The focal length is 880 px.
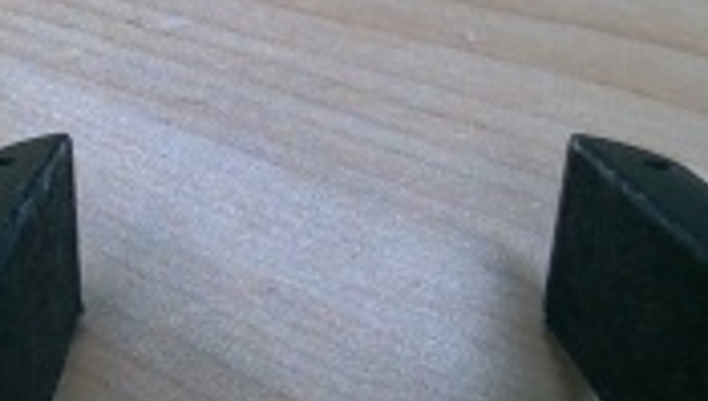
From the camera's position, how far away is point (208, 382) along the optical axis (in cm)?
10.2

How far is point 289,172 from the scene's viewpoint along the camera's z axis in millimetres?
116

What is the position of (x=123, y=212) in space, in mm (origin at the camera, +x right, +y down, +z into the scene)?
(-30, 2, 110)

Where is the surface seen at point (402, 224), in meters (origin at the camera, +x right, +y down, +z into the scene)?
(0.006, 0.003, 0.114)

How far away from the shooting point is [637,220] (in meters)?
0.080

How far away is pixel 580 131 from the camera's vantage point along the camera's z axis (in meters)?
0.123

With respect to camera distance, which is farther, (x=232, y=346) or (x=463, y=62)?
(x=463, y=62)

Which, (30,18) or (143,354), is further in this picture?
(30,18)

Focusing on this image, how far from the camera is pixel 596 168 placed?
84mm

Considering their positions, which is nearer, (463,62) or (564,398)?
(564,398)

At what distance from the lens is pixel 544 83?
126mm

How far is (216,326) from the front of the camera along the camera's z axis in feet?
0.345

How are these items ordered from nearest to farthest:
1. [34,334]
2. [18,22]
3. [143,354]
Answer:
1. [34,334]
2. [143,354]
3. [18,22]

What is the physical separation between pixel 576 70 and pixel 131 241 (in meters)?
0.066

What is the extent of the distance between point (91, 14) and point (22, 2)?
0.011 metres

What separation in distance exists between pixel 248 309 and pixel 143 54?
41mm

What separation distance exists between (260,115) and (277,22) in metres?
0.016

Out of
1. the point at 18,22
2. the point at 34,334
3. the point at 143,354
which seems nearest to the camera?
the point at 34,334

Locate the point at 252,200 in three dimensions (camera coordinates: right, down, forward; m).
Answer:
(-0.013, 0.000, 0.113)

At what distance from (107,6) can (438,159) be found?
0.053 m

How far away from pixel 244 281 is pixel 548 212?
1.57 inches

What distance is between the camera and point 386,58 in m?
0.126

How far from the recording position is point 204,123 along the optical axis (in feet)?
0.386
